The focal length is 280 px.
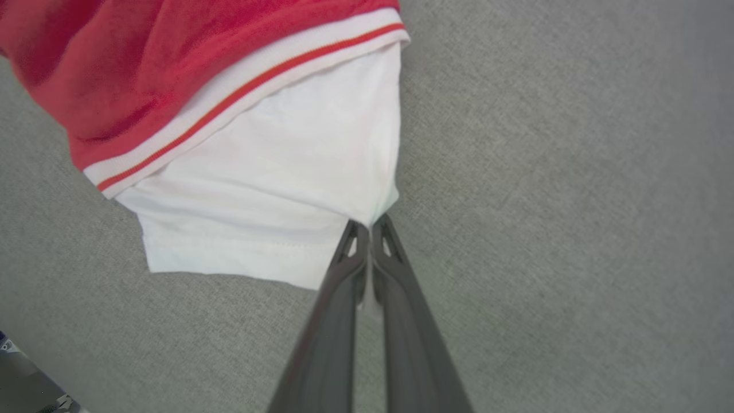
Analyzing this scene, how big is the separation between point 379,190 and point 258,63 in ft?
0.27

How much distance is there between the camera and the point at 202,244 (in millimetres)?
135

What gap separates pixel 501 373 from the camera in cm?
14.3

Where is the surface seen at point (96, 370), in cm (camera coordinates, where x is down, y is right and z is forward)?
(9.2, -14.9, 14.5)

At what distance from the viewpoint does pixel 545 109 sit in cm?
15.0

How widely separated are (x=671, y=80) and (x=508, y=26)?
0.363ft

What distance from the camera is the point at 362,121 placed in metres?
0.12

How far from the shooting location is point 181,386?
143 millimetres

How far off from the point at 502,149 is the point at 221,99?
5.57 inches

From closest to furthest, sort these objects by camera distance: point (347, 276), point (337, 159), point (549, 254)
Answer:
point (347, 276), point (337, 159), point (549, 254)

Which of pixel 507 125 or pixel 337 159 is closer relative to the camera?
pixel 337 159

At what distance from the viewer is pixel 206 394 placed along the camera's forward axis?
0.14 metres

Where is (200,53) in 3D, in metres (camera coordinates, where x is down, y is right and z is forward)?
(-0.070, -0.076, 0.126)

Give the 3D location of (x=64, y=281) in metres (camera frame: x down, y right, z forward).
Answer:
(0.042, -0.163, 0.143)

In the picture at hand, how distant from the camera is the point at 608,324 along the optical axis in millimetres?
147

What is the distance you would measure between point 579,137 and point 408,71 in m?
0.10

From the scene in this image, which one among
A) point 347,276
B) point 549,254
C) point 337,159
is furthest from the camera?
point 549,254

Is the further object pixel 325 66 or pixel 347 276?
pixel 325 66

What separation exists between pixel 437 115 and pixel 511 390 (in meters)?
0.15

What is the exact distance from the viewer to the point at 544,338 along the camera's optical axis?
0.475 ft

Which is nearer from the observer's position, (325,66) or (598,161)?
(325,66)

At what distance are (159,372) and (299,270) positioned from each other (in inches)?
3.84

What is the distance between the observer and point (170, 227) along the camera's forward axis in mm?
134
